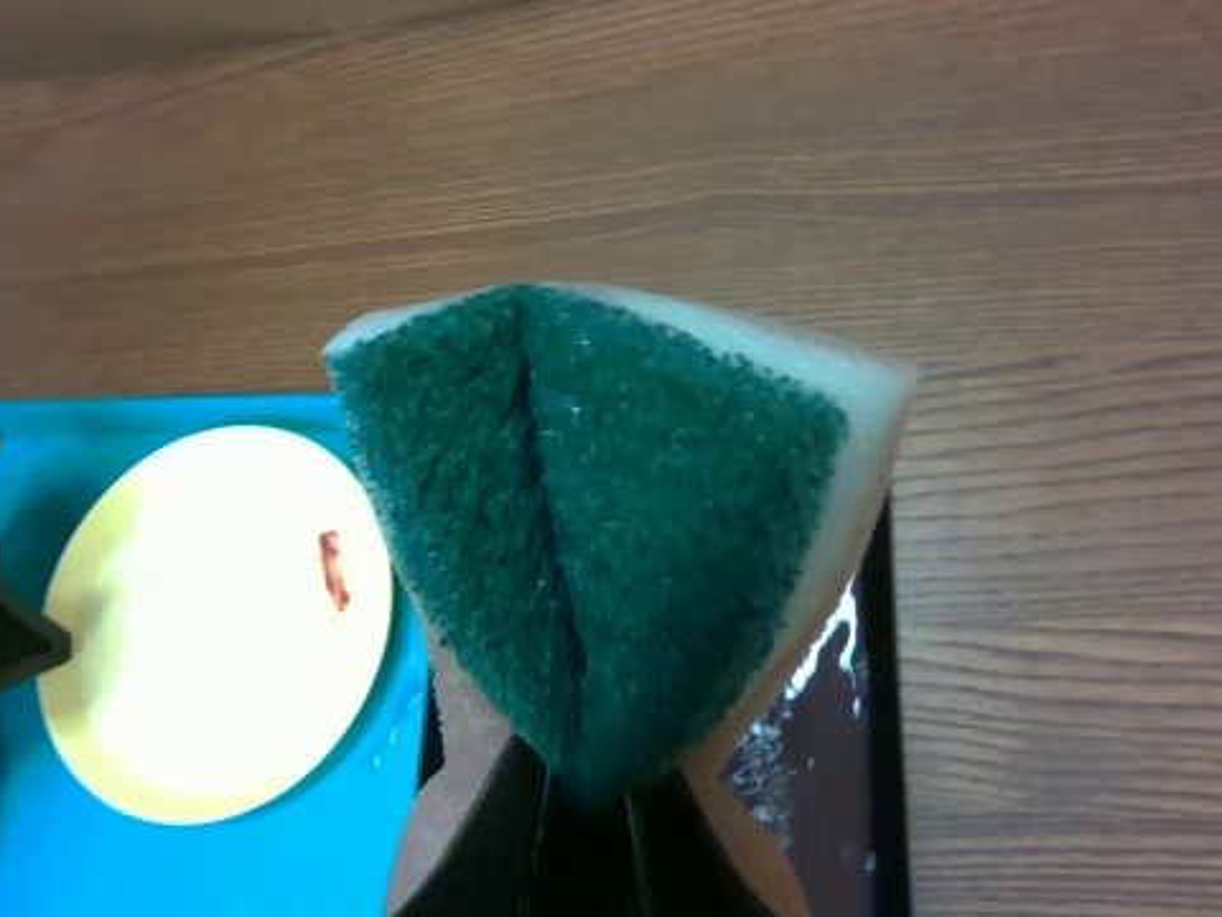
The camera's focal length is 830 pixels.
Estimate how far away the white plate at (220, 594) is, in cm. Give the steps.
Physical size: about 18.9 cm
Edge pixels: (205, 821), (230, 429)
Size in the image = sqrt((230 - 205)^2 + (821 - 429)^2) = 393 px
Distance = focal length * physical size / size in the image = 830 * 18.9 / 393 = 39.9 cm
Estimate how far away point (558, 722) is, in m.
0.08
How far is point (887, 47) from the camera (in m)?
0.44
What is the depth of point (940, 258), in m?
0.40
